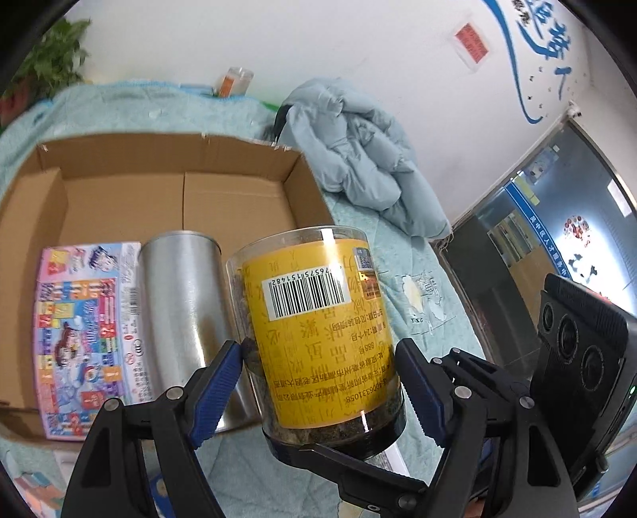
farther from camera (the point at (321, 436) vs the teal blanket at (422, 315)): the teal blanket at (422, 315)
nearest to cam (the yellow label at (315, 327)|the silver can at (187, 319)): the yellow label
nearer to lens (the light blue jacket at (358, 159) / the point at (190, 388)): the point at (190, 388)
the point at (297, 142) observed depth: 415 millimetres
